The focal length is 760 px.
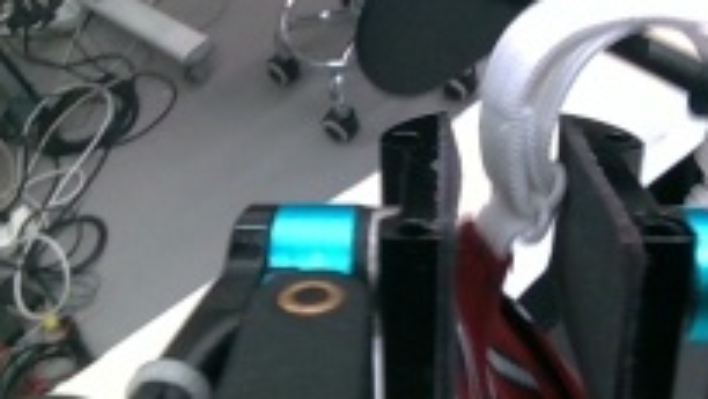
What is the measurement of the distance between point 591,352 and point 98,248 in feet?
4.265

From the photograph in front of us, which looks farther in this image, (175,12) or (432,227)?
(175,12)

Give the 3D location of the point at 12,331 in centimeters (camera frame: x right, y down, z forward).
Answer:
(-52.3, 20.1, 123.6)

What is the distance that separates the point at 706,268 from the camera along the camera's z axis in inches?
2.87

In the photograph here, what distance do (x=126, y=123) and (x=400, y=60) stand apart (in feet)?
4.761

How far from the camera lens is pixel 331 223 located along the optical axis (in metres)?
0.083

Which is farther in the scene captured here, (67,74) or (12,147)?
(67,74)

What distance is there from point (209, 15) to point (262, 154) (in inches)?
18.86

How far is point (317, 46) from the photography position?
1420 millimetres

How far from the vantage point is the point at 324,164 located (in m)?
1.280

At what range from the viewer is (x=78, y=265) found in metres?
1.294

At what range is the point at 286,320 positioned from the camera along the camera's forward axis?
0.064 m

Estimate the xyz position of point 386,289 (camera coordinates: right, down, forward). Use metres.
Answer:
(0.003, 0.009, 0.076)

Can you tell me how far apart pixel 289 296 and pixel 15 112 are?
157.5 cm

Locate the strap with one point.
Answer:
(525, 102)

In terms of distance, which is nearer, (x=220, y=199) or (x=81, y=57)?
(x=220, y=199)

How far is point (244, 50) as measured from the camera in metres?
1.543

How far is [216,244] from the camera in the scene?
1242 mm
